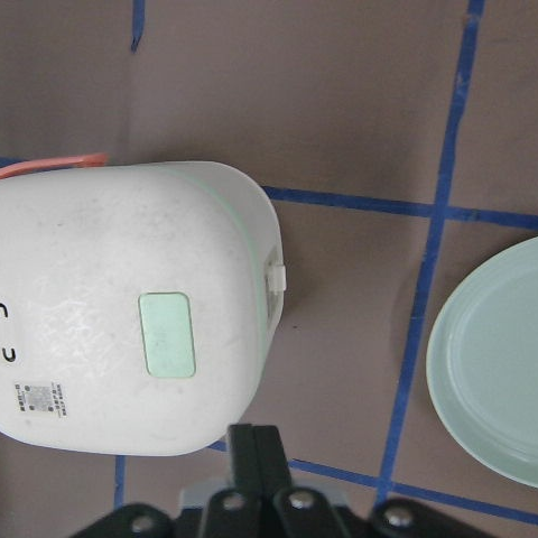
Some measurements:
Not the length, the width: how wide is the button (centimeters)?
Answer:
2.5 cm
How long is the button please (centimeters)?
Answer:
4.5 cm
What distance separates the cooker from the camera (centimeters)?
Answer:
26.5 cm
